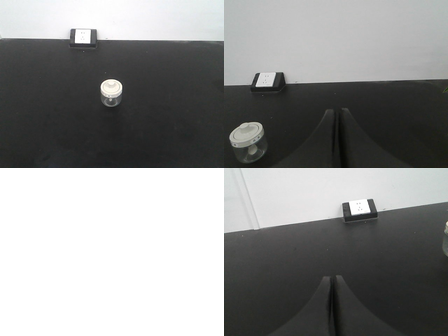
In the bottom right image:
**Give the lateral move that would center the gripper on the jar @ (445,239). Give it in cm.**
right: 27.2 centimetres

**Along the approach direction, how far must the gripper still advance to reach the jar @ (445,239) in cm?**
27.9 centimetres

